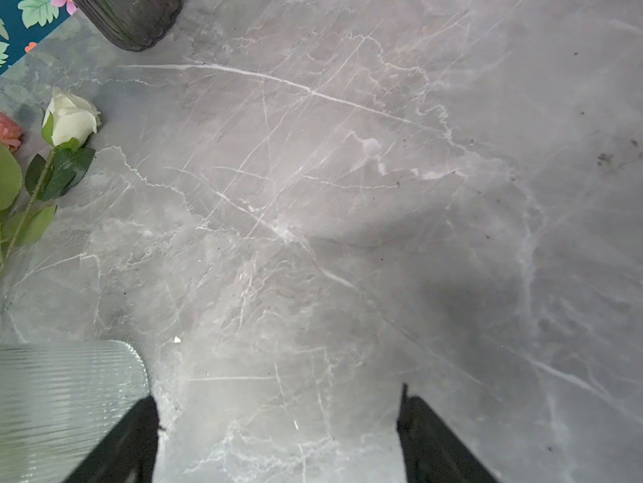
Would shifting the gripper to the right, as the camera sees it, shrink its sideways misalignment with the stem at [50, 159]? no
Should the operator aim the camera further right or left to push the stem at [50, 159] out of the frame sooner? right
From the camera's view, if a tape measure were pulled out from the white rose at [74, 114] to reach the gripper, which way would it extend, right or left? right
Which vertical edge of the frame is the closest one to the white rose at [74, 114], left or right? left
